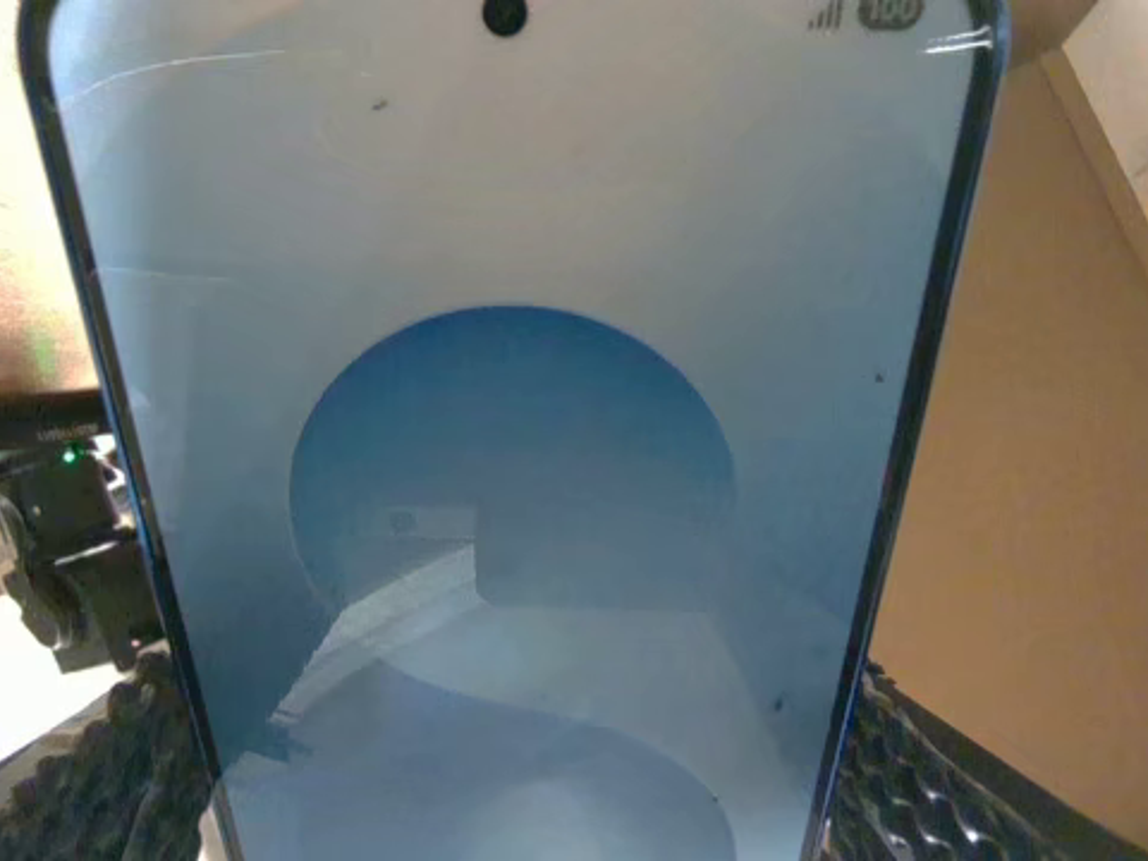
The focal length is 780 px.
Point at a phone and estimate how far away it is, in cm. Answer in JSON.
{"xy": [515, 249], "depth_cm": 6.9}
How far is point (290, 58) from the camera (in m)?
0.062
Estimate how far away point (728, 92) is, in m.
0.063
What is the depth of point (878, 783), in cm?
8.3
